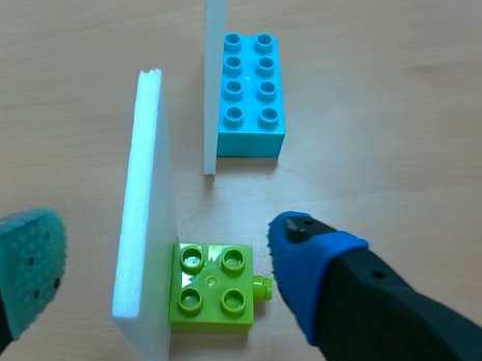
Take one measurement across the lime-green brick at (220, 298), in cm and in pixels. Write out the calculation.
Actual size ≈ 3.5 cm
Edges: (219, 331), (222, 245)
Size in the image = √((222 - 219)² + (331 - 245)²) = 86 px
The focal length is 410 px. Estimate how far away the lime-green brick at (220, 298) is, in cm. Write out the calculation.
Depth = focal length × actual size / size in the image = 410 × 3.5 / 86 = 16.7 cm
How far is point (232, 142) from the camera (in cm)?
19.5
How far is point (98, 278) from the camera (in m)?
0.185
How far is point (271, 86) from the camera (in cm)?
19.8
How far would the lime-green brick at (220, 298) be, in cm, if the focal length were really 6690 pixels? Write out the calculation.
Depth = focal length × actual size / size in the image = 6690 × 3.5 / 86 = 272.3 cm
